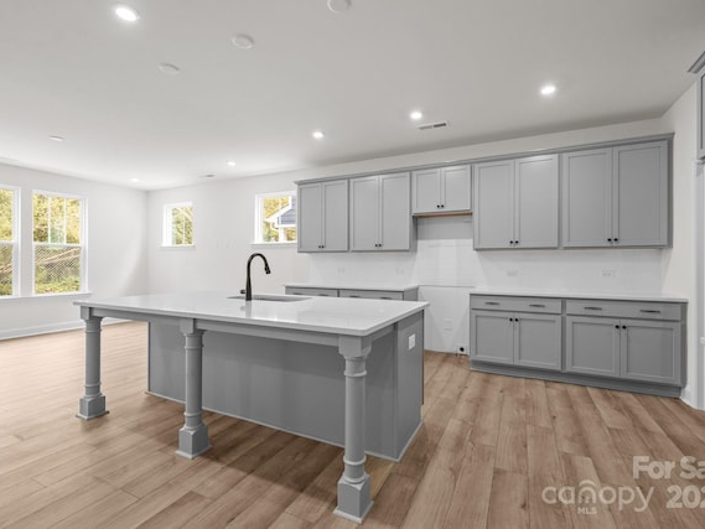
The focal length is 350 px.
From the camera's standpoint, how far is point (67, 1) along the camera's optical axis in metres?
2.09

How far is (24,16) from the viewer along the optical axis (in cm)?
224

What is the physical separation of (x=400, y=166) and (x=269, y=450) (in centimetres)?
390

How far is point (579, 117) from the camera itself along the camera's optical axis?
3551mm

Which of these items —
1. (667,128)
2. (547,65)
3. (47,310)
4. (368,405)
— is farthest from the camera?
(47,310)

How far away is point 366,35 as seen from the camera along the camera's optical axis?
2.35 metres

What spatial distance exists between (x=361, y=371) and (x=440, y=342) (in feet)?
10.4

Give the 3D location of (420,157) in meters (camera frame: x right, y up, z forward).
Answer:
(0.95, 1.47, 4.82)

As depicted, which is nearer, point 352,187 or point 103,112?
point 103,112

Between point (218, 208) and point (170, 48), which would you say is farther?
point (218, 208)

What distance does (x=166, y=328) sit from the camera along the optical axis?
9.91 ft

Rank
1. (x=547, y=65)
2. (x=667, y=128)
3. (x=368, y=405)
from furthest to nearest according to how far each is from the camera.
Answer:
(x=667, y=128) → (x=547, y=65) → (x=368, y=405)

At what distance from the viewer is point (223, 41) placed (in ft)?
8.03

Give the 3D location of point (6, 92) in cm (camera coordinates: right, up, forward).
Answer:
(-307, 153, 322)

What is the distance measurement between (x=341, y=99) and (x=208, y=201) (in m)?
4.38

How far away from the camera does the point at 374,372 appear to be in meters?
2.15

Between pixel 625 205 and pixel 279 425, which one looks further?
pixel 625 205

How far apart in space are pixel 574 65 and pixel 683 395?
2984 mm

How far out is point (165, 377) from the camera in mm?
3125

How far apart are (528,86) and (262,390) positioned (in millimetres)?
3304

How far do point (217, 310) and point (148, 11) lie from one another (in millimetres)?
1858

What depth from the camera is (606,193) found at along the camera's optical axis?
3478 millimetres

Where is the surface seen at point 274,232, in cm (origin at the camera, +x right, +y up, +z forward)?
(-135, 56, 615)
